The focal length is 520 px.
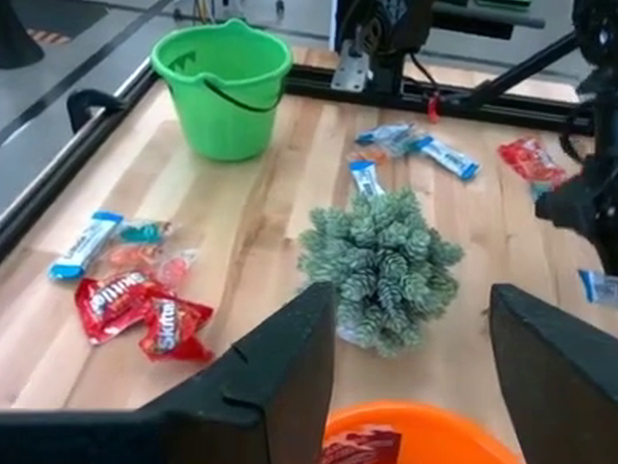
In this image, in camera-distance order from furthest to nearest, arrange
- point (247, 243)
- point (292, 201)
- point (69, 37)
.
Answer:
point (69, 37) > point (292, 201) > point (247, 243)

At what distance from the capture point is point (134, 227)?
59.5 cm

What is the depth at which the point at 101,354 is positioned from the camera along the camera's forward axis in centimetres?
48.6

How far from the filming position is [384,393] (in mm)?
461

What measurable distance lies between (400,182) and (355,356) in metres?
0.277

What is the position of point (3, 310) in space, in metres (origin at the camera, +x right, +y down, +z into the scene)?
(-0.283, 0.073, 0.518)

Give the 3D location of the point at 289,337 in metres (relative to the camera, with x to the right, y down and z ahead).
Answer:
(-0.003, 0.016, 0.080)

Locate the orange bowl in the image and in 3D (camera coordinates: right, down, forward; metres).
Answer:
(411, 458), at (0.066, 0.144, 0.327)

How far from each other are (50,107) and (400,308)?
7.728ft

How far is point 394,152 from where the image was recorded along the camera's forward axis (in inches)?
28.48

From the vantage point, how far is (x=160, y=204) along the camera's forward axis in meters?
0.631

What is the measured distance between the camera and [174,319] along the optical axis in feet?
1.577

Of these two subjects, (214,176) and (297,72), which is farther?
(297,72)

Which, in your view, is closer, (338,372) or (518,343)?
(518,343)

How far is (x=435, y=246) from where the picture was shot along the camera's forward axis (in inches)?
17.12

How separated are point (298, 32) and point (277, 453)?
3.206 metres

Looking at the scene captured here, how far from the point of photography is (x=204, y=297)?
534mm

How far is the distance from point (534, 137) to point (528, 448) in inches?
30.72
